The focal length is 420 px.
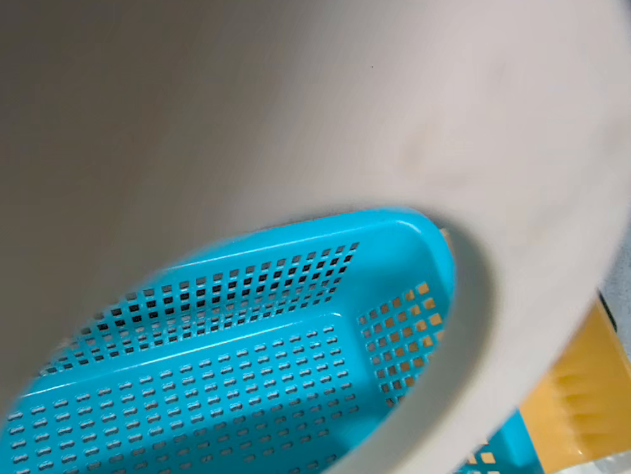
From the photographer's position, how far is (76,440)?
0.27 metres

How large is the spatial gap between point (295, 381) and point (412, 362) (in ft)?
0.29

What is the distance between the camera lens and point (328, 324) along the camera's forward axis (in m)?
0.36

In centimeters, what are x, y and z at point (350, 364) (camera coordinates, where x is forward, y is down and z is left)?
(35.0, 10.0, -2.8)

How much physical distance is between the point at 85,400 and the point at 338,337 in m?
0.20

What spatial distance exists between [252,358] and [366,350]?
94 millimetres

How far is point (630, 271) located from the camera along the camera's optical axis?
0.49 metres

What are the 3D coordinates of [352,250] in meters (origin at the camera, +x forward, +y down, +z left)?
(0.297, 0.010, -0.023)

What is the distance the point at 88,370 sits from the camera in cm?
27.8

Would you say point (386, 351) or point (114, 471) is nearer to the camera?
point (114, 471)

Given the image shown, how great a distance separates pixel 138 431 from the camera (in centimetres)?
28.1

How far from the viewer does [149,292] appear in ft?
0.80

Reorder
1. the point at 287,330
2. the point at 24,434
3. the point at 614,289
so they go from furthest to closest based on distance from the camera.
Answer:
the point at 614,289
the point at 287,330
the point at 24,434

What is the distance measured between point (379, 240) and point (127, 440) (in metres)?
0.22

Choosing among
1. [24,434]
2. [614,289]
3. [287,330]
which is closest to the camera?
[24,434]

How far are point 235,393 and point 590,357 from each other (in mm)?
291

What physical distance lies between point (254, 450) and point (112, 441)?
0.339ft

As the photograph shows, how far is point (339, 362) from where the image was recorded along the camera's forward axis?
13.78 inches

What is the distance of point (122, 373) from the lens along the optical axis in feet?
0.95

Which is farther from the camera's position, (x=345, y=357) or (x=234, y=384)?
(x=345, y=357)

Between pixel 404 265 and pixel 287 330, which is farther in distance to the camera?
pixel 287 330

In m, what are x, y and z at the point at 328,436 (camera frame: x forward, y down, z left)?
(0.322, 0.146, -0.009)

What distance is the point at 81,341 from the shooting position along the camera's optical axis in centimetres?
25.0
